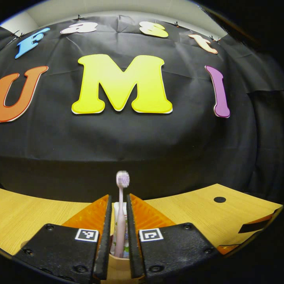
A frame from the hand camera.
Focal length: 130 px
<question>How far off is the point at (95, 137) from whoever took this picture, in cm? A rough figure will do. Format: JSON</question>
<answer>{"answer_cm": 37}</answer>
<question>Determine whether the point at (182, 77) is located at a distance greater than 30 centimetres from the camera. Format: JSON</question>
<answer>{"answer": true}</answer>
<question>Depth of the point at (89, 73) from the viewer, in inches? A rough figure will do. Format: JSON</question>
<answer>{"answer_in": 15}</answer>
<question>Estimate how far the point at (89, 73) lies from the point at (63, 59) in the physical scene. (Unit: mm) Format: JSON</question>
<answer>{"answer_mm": 176}</answer>
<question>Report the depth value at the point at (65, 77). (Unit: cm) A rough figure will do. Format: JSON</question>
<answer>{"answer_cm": 35}</answer>
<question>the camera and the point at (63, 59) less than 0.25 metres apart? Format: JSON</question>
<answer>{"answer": false}</answer>
